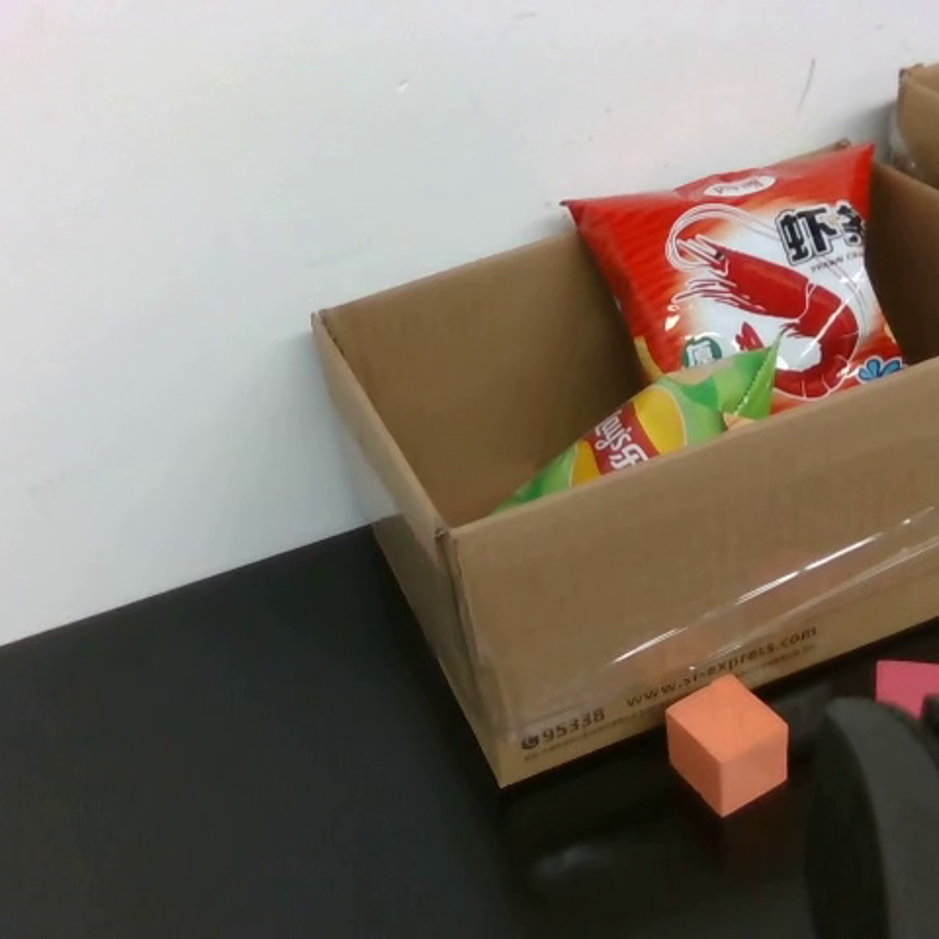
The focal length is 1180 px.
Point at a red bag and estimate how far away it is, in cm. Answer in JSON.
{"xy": [724, 265], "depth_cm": 60.4}
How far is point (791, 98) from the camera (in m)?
0.66
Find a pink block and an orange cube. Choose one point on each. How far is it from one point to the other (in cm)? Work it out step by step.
Pink block: at (902, 683), depth ≈ 51.8 cm
Orange cube: at (728, 742), depth ≈ 49.2 cm
Offset across the image ≈ 8.4 cm
Depth offset = 51.8 − 49.2 = 2.6 cm
Total distance = √(offset across the image² + depth offset²) = √(8.4² + 2.6²) = 8.8 cm
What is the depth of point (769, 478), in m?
0.47
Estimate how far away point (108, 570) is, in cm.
67.5
